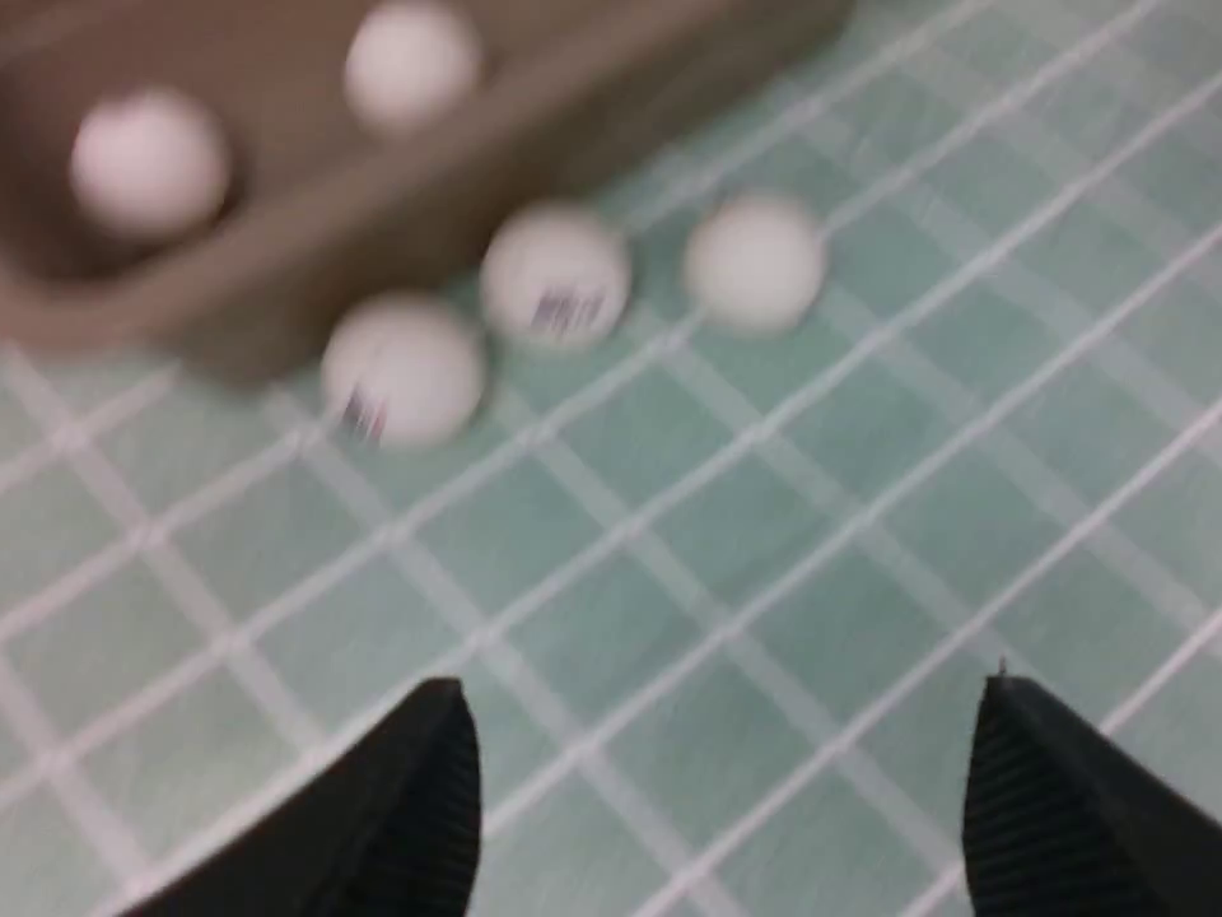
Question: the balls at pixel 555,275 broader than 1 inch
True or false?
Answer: True

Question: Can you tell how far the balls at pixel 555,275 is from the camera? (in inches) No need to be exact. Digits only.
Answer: 11

